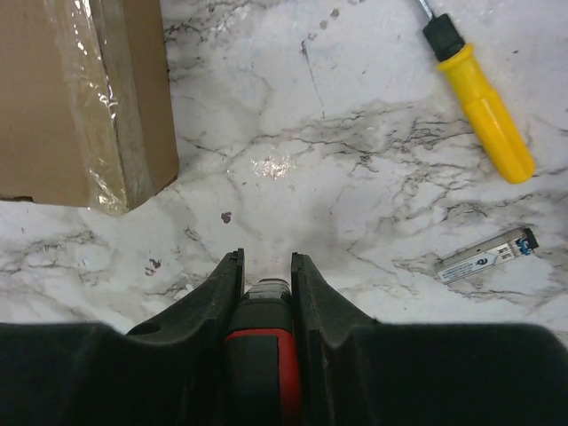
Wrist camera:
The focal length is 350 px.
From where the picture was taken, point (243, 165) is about 230 mm away.
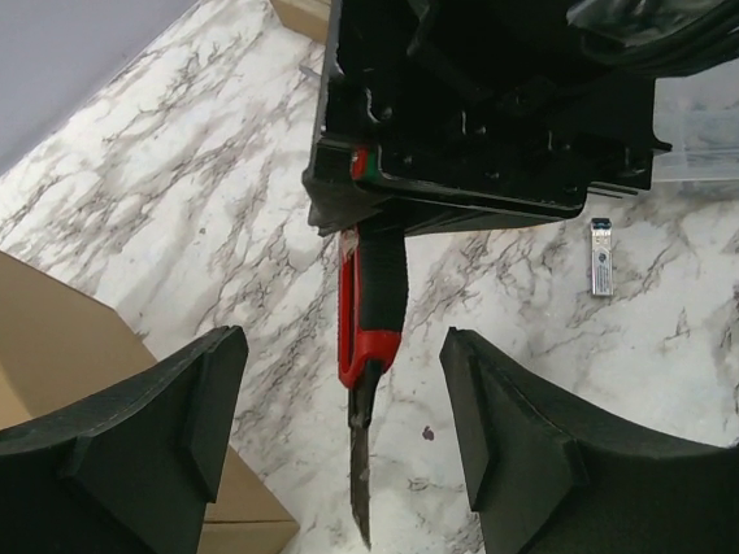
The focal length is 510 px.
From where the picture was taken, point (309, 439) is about 363 mm away.
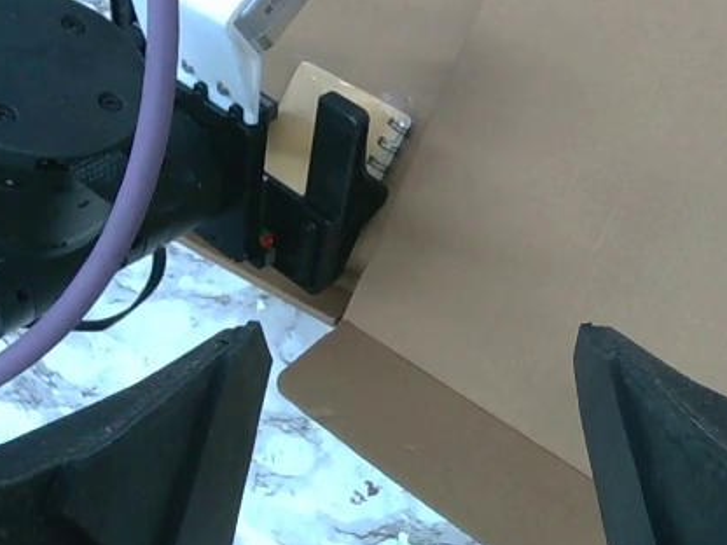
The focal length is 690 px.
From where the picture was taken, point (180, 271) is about 474 mm away.
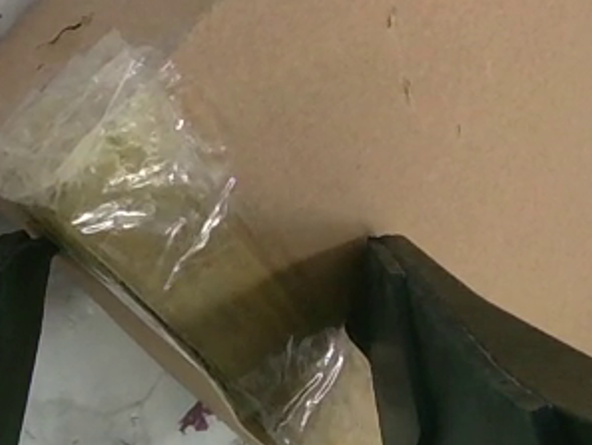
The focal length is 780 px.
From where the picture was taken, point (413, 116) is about 146 mm away.
